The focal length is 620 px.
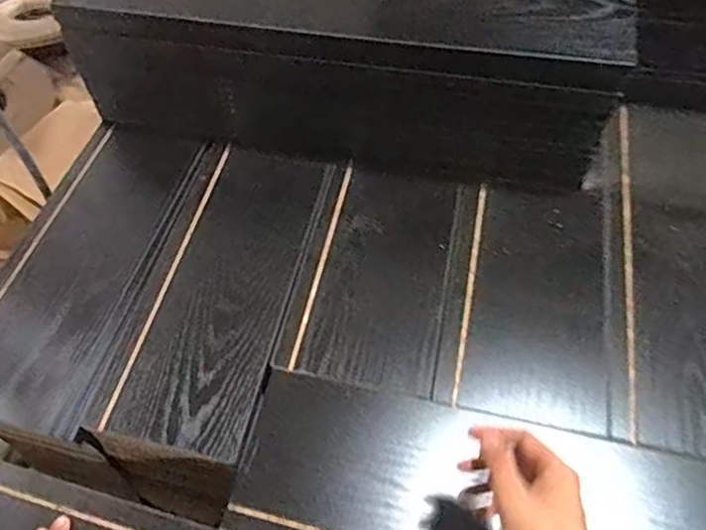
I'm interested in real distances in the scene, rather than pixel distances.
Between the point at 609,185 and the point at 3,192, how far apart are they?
137.9 centimetres

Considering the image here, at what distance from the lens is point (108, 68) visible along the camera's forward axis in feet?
2.660

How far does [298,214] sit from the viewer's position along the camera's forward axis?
79.2 centimetres

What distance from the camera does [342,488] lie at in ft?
2.006

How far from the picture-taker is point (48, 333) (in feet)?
2.287

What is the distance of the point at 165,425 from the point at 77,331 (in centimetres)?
16.8

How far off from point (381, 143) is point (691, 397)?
0.464m

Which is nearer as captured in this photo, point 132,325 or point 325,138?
point 132,325

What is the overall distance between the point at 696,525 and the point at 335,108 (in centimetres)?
59.9

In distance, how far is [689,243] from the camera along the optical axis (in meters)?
0.753

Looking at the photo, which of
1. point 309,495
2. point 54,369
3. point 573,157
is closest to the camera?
point 309,495

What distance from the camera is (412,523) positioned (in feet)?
1.937

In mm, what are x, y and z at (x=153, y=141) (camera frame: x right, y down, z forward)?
(-285, -176, 864)

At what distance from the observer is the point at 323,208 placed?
797mm

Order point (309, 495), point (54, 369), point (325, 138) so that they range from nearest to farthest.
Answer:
point (309, 495) → point (54, 369) → point (325, 138)

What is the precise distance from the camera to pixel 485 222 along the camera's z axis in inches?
30.65

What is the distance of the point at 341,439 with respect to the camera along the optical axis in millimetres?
640

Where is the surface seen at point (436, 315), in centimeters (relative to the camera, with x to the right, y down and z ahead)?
(9.5, 5.7, 71.3)

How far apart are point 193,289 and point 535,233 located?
42.0cm

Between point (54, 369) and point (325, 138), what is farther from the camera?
point (325, 138)

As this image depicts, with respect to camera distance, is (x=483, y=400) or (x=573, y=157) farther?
(x=573, y=157)

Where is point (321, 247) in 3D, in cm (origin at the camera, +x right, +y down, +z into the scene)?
(-3.9, -2.1, 76.3)

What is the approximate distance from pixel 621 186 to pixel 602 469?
36.6 cm
